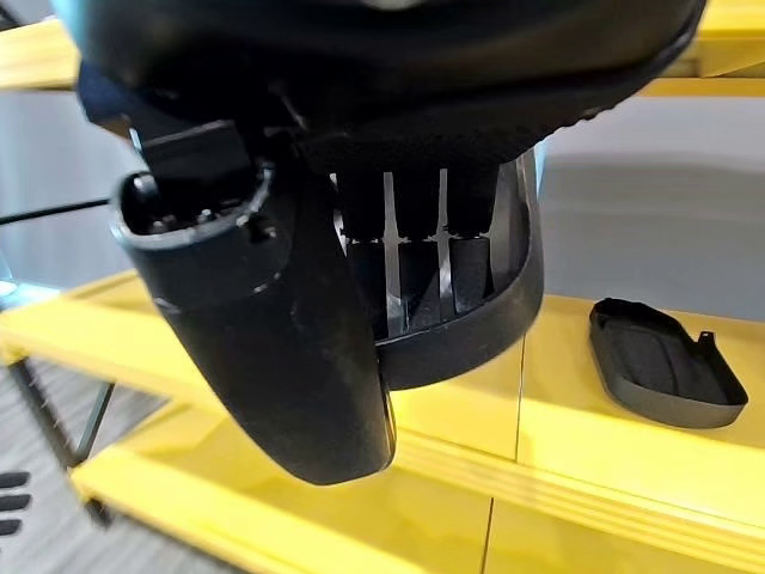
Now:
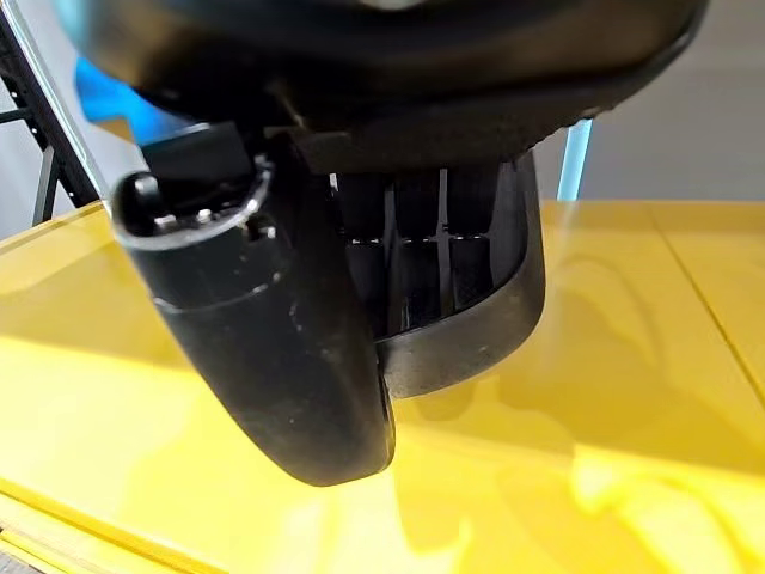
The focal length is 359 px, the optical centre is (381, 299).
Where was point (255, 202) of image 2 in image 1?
on the gripper
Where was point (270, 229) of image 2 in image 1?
on the gripper
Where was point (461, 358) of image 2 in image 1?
on the gripper
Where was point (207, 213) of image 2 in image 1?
on the gripper
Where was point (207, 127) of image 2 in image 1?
on the gripper
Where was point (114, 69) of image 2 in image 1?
on the gripper
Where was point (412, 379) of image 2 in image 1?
moved
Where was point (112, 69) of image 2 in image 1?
on the gripper
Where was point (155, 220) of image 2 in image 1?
on the gripper
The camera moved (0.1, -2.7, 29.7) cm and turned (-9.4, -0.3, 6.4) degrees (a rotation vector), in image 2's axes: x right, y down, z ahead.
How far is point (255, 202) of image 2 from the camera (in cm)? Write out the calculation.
In image 1: it moves with the camera, so can't triangulate
Depth ~ 5.2 cm
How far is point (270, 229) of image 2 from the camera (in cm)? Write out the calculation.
In image 1: it moves with the camera, so can't triangulate
Depth ~ 5.3 cm
